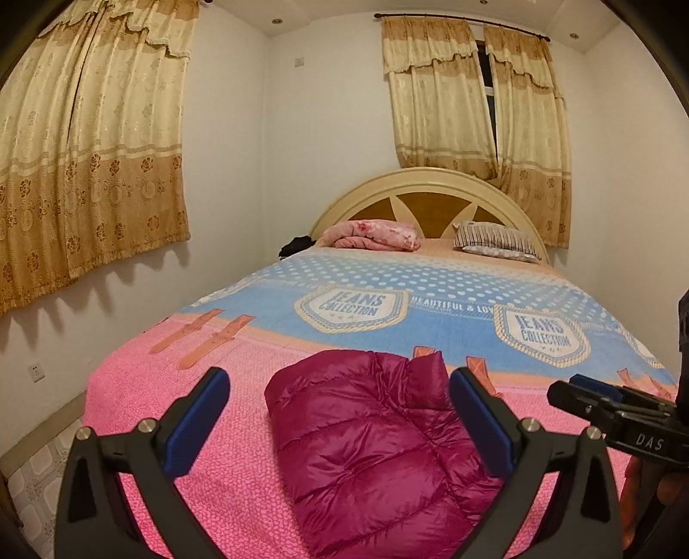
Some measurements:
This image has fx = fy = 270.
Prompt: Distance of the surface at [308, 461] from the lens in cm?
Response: roughly 21.7 cm

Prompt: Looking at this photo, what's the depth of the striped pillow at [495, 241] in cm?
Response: roughly 142.7 cm

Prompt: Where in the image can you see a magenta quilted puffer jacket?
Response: [371, 447]

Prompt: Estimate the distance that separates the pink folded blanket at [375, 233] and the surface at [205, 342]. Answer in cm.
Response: roughly 112.4 cm

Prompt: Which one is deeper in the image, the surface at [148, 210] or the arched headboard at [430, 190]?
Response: the arched headboard at [430, 190]

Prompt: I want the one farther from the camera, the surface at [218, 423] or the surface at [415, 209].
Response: the surface at [415, 209]

